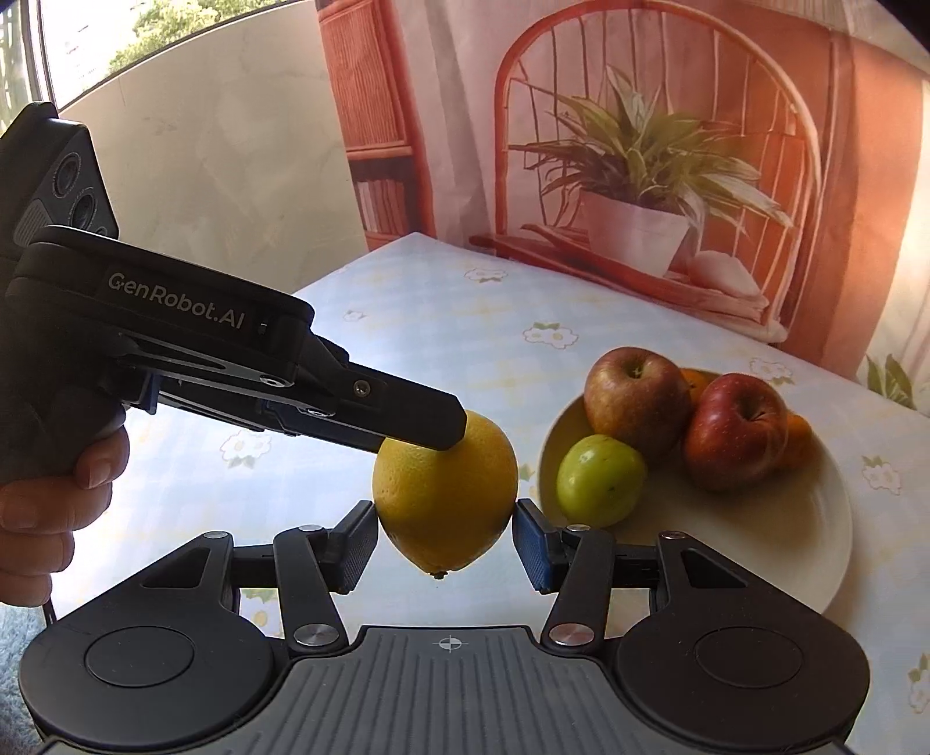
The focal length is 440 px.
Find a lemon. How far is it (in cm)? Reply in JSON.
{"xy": [443, 507], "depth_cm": 12.3}
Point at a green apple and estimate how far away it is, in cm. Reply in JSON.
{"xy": [602, 473], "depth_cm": 19.3}
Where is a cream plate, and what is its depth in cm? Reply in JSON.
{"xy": [786, 528], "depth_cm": 18.4}
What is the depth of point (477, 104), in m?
0.472
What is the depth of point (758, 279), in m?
0.375
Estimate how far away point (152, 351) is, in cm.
8.7
